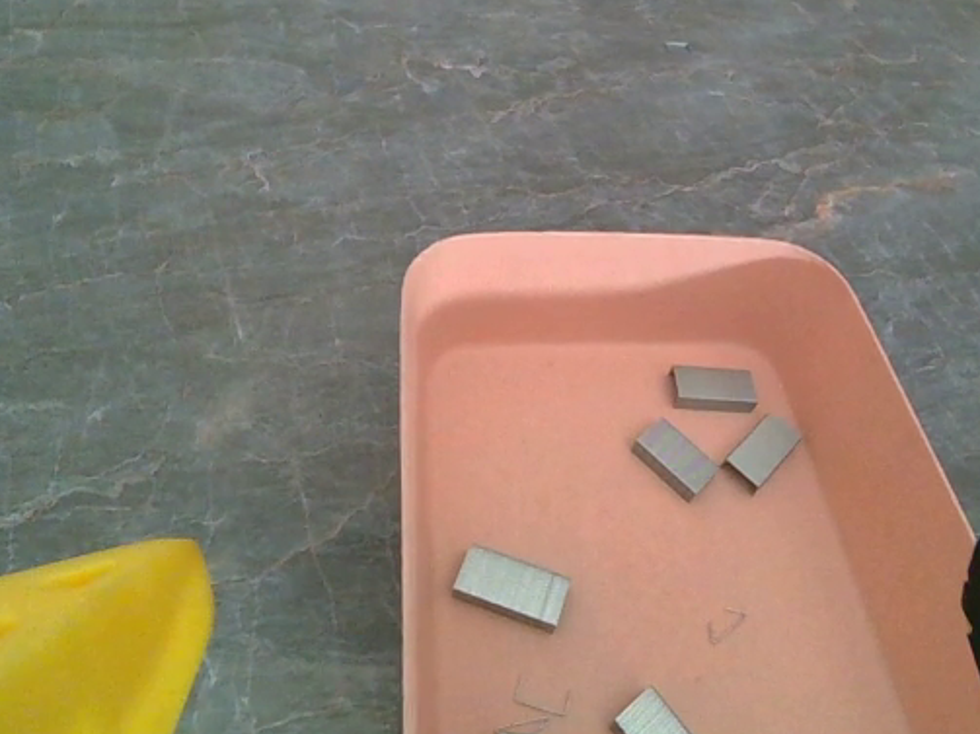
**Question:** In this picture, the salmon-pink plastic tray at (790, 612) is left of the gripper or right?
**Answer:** right

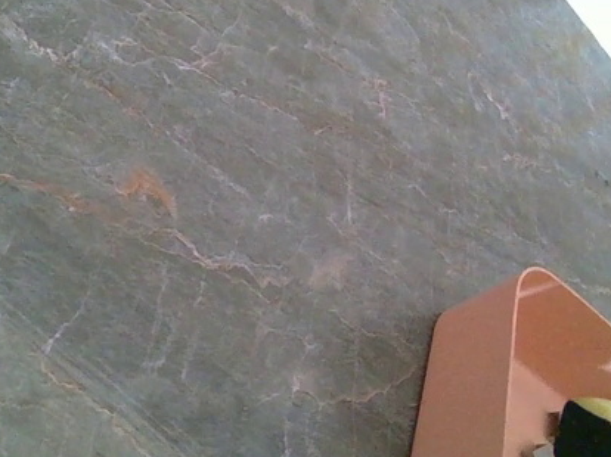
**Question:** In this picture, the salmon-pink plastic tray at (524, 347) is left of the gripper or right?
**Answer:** right

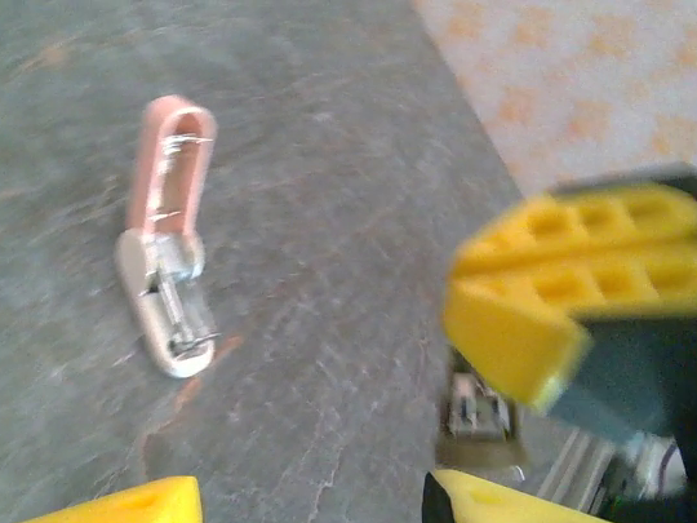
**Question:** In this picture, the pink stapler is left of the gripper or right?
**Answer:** left

